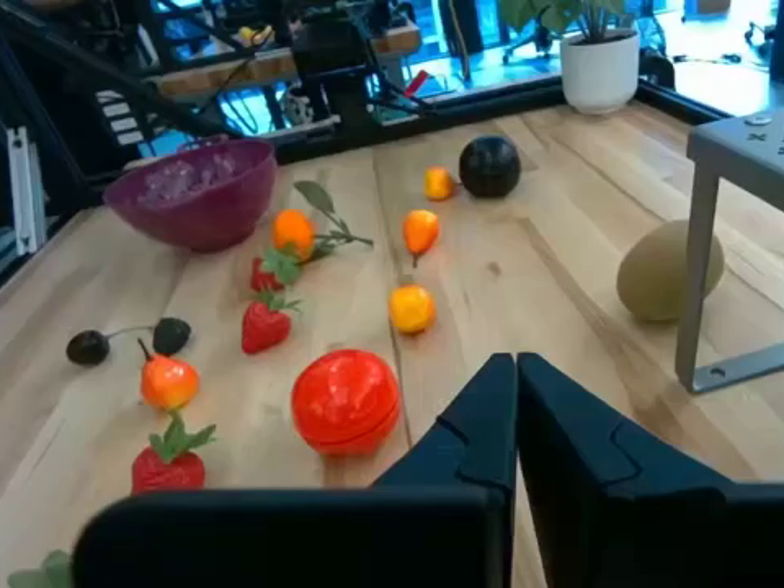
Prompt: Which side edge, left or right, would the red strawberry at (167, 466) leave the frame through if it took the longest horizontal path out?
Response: right

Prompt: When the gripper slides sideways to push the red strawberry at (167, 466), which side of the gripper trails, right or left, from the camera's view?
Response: right

